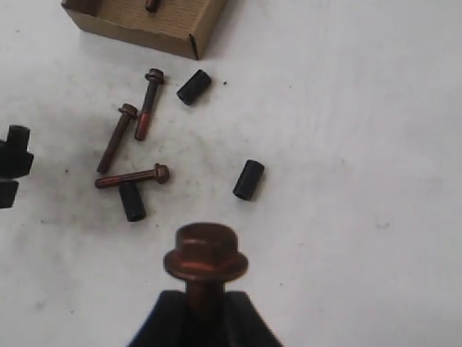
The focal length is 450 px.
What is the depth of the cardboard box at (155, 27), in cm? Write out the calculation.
True span ≈ 14.9 cm
Endpoints: (80, 27), (214, 27)
Span in the image = 214 - 80 = 134 px
Depth = focal length × true span / span in the image = 450 × 14.9 / 134 = 50.0 cm
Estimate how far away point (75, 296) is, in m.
0.416
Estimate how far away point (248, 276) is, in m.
0.389
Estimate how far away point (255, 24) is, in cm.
46.3
